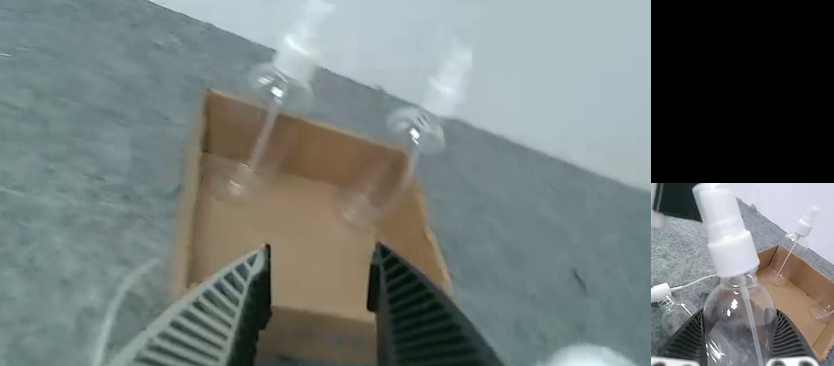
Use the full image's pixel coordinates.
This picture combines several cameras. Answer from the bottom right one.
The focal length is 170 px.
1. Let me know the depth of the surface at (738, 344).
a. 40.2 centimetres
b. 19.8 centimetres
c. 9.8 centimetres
c
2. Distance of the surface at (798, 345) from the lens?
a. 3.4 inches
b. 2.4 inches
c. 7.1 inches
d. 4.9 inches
a
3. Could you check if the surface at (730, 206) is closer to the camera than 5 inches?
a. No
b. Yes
b
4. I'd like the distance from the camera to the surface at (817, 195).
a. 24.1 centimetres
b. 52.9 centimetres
b
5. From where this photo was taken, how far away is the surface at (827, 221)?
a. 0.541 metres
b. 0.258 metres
a
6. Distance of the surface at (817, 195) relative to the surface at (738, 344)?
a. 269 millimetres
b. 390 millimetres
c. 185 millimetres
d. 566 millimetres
d
